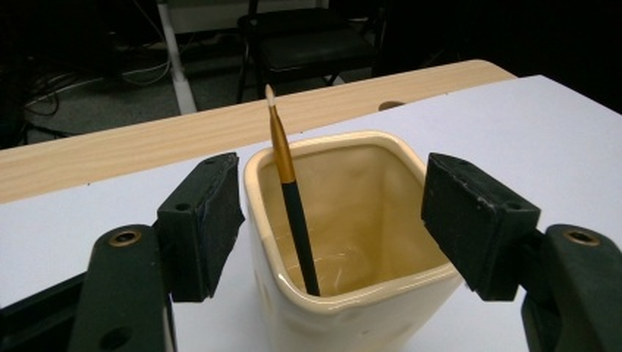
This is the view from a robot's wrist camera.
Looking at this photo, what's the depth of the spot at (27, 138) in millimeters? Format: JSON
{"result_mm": 1267}
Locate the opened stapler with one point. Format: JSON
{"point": null}
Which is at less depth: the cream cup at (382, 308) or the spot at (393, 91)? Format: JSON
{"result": "cream cup at (382, 308)"}
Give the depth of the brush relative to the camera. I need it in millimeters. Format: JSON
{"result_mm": 145}
